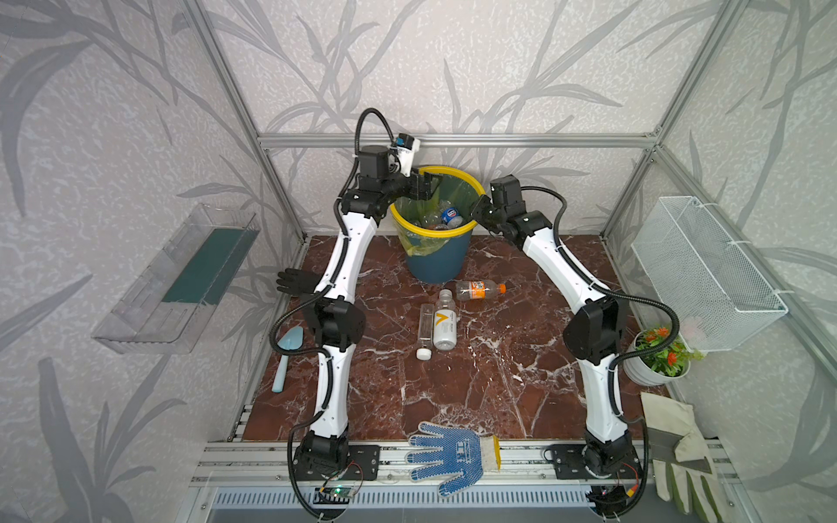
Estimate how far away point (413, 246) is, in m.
0.931
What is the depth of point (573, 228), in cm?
129.1
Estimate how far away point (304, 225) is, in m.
1.244
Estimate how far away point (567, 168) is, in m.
1.080
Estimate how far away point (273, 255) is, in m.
1.100
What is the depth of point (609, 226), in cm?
123.8
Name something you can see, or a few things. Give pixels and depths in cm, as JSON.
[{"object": "black green work glove", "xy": [296, 282], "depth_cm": 108.2}]
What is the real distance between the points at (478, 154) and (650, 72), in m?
0.498
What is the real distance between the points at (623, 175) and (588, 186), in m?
0.113
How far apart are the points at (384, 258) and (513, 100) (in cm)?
66.1
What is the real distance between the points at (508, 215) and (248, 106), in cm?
78.8
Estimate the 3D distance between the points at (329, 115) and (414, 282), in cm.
57.2
